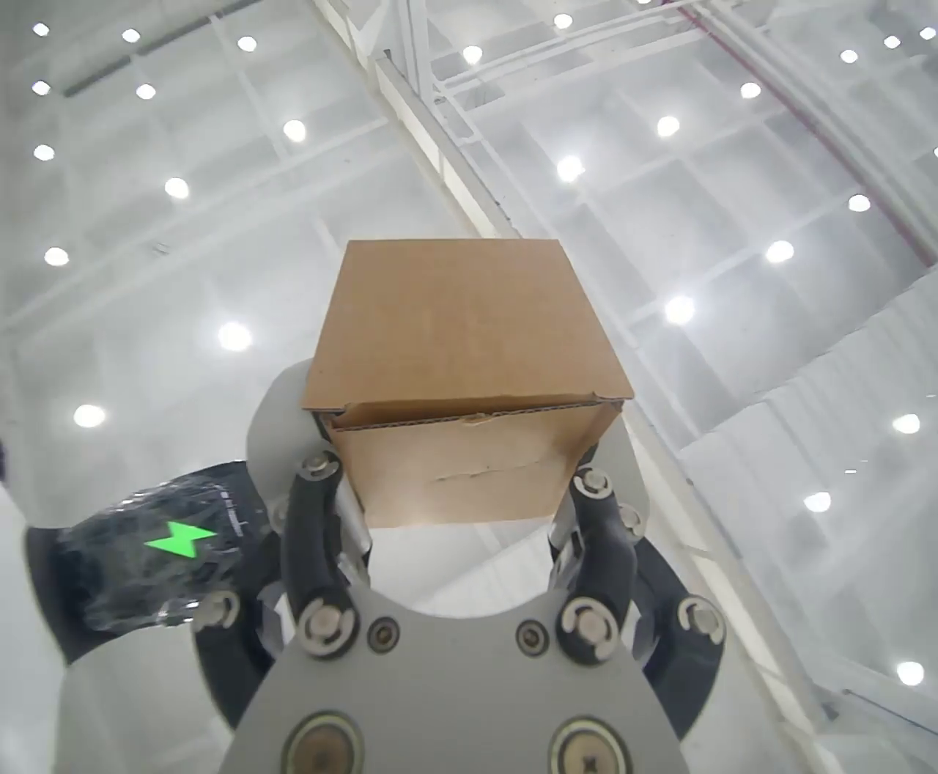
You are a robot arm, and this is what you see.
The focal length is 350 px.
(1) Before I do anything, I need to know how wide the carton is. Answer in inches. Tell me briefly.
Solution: Somewhere near 3.1 inches.
